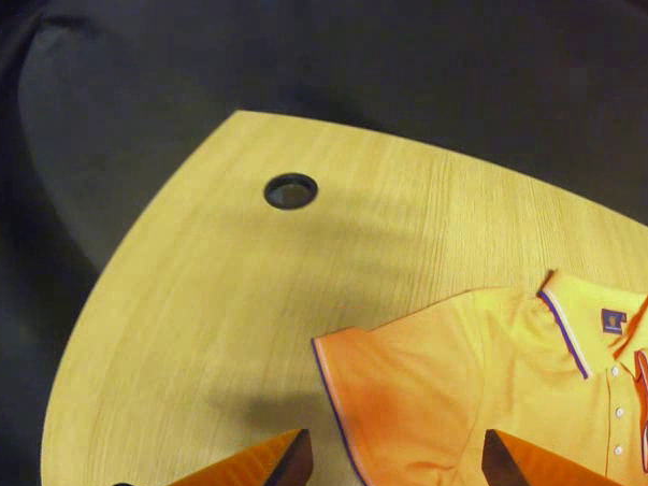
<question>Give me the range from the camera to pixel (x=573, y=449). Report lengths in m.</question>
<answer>0.18m</answer>
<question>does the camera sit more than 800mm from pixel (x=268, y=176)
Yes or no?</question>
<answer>no</answer>
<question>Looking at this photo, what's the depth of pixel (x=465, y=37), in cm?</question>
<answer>27cm</answer>
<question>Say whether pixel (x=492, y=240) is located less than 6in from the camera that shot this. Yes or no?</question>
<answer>no</answer>
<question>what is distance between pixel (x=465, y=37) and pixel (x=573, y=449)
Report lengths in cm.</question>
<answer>46cm</answer>
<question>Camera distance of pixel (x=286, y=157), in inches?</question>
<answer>16in</answer>
